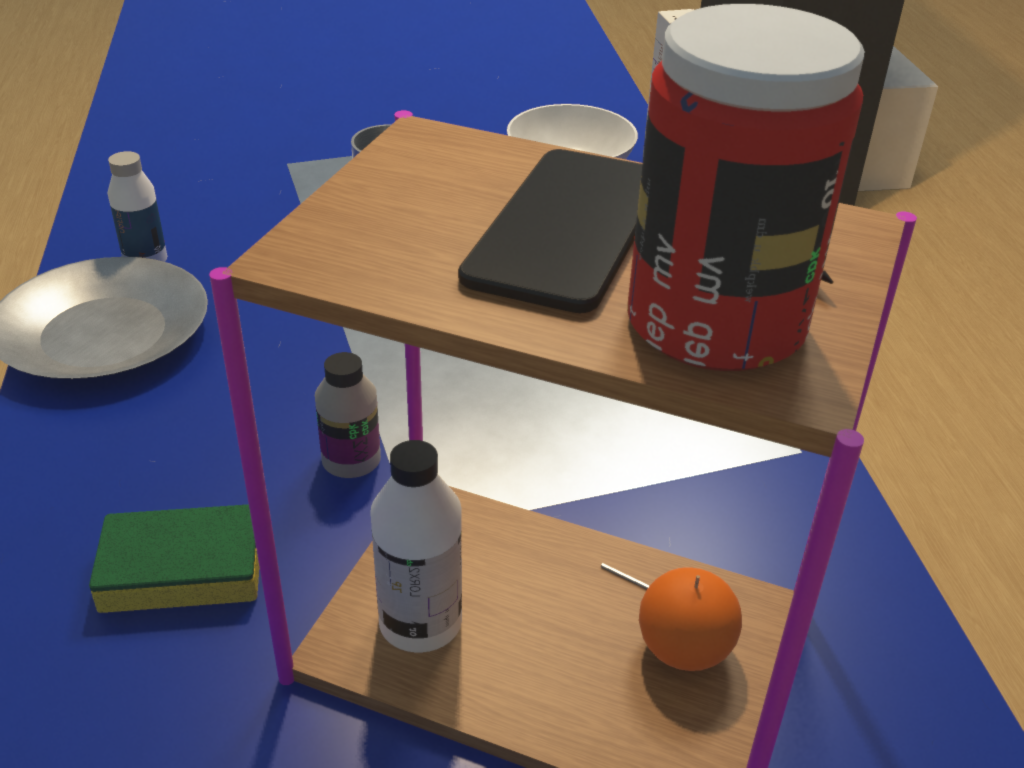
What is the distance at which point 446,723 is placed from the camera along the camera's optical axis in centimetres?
72.4

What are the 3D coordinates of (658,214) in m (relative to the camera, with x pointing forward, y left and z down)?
(0.475, -0.063, -0.072)

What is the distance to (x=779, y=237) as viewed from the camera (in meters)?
0.46

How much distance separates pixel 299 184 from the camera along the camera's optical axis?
4.320 ft

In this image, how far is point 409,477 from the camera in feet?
2.25

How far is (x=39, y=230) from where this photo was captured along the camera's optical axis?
2.74 m

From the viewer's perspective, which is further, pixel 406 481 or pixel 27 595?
pixel 27 595

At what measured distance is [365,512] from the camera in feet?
2.93

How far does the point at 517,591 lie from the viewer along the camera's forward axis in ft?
2.67

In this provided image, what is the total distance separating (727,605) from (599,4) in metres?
3.70

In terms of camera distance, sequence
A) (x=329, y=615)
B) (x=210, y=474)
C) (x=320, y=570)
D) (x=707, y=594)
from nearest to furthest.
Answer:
(x=707, y=594)
(x=329, y=615)
(x=320, y=570)
(x=210, y=474)

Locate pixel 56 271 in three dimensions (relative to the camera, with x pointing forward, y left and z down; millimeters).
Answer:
(1114, 457, -113)

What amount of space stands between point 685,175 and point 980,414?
2027 mm

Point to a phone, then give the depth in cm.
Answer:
[559, 233], 58.3 cm

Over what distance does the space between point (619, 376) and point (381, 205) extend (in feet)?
0.64

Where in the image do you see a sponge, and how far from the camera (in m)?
(175, 559), 0.809 m

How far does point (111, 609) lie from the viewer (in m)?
0.80

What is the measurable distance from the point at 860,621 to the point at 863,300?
13.75 inches

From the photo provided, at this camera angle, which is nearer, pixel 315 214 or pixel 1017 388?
pixel 315 214
